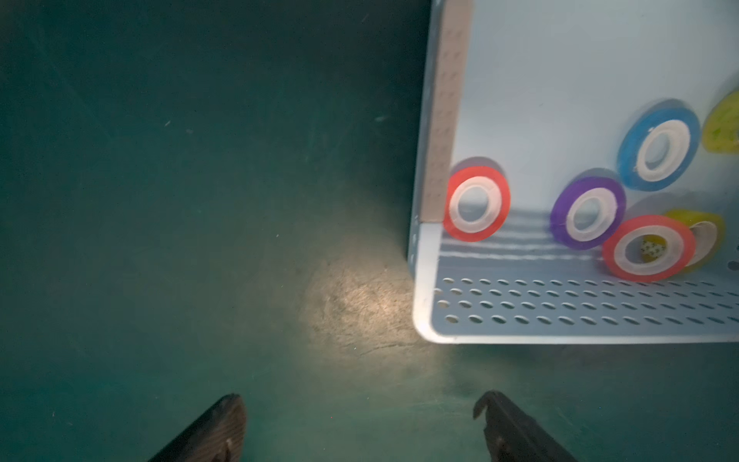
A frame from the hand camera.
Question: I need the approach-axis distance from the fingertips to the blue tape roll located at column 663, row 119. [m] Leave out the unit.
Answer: 0.149

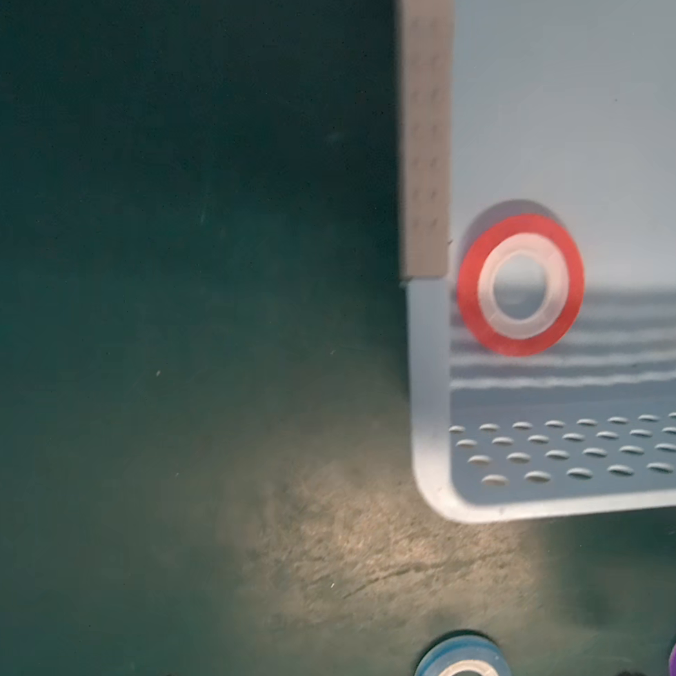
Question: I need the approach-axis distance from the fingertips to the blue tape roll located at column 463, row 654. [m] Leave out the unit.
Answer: 0.104

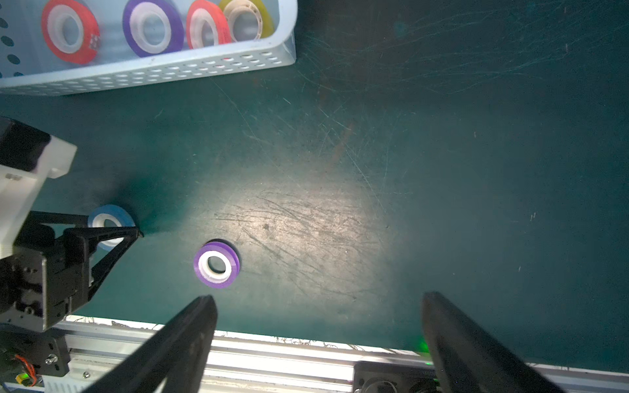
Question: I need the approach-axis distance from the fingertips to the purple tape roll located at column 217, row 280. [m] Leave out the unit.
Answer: 0.128

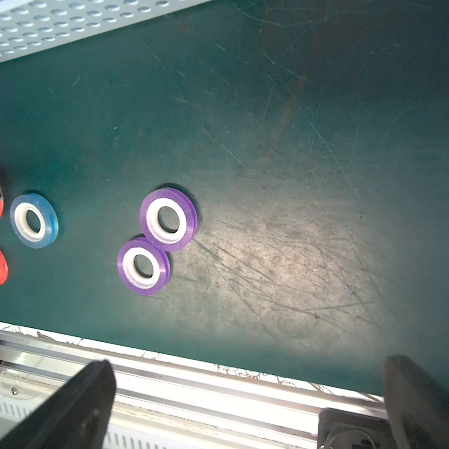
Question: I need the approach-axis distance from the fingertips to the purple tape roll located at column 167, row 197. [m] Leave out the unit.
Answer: 0.173

